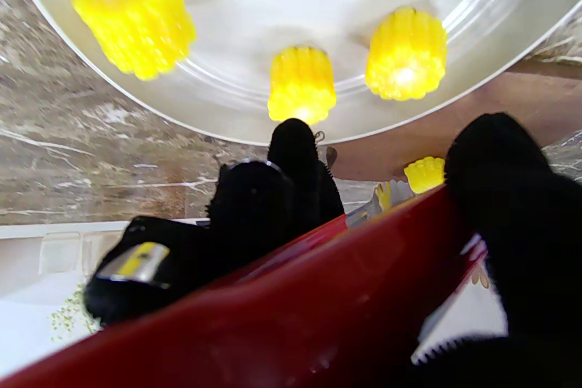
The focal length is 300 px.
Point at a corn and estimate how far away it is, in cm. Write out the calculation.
Location: (406, 64)
Edge pixels: (369, 50), (445, 58)
Apparent size = sqrt((445 - 369)**2 + (58 - 50)**2) = 76 px
Actual size ~ 4.3 cm
Depth = focal length * actual size / apparent size = 300 * 4.3 / 76 = 17.0 cm
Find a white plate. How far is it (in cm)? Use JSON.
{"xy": [208, 96], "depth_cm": 21.1}
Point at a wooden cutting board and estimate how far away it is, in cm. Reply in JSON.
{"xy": [557, 96], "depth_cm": 25.6}
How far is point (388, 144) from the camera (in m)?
0.320
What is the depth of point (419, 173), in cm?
36.3
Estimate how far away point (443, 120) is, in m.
0.280
